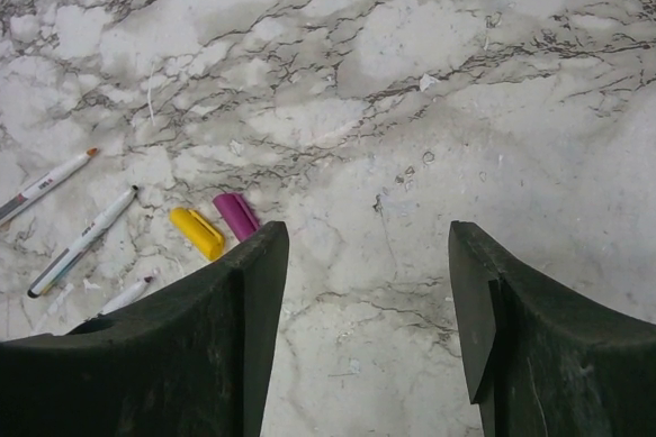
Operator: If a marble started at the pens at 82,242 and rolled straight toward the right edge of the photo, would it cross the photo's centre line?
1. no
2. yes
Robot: 2
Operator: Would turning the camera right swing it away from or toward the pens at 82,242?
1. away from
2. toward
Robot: 1
